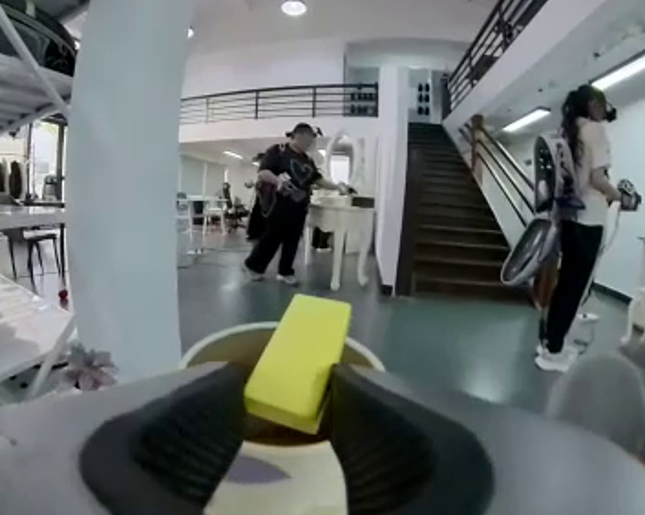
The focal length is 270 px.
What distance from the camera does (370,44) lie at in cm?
485.1

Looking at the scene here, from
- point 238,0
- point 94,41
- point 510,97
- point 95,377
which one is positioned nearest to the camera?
point 95,377

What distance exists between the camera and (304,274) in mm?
2852

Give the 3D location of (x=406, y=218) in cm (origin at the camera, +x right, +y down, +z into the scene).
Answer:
(72.3, -32.8, 231.8)

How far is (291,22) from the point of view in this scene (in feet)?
14.99

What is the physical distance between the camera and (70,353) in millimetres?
307

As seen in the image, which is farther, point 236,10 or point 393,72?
point 236,10

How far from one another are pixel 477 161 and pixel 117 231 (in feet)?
14.85

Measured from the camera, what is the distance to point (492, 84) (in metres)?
2.98

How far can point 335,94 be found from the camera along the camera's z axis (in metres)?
5.28

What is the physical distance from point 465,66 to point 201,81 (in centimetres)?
565.2

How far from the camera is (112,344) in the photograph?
24.13 inches

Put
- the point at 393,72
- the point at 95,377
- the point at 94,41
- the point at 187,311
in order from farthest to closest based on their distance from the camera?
the point at 393,72 → the point at 187,311 → the point at 94,41 → the point at 95,377

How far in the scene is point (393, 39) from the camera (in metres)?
4.74

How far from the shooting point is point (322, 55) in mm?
5046

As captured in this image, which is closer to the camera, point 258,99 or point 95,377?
point 95,377

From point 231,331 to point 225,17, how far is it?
7.20 meters

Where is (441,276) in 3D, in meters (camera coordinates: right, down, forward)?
(1.170, 0.199, 2.656)

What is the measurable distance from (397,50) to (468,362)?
235.67 inches

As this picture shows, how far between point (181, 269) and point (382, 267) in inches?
81.12

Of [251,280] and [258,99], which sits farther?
[258,99]

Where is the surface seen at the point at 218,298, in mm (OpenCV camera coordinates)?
(-828, 341, 2109)

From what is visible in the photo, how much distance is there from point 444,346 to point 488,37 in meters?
4.31
